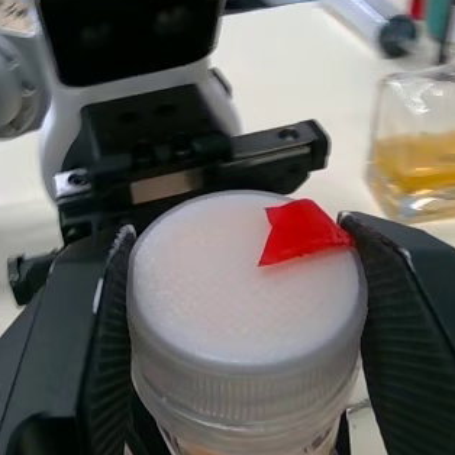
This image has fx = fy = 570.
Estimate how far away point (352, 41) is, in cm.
59.2
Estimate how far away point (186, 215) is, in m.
0.097
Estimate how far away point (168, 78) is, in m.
0.150
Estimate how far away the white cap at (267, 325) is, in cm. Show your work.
Actual size ~ 3.4 cm
Edges: (129, 312), (359, 334)
Apparent size = sqrt((359 - 129)**2 + (334 - 312)**2) = 231 px
Distance from the camera = focal length * actual size / apparent size = 570 * 3.4 / 231 = 8.4 cm
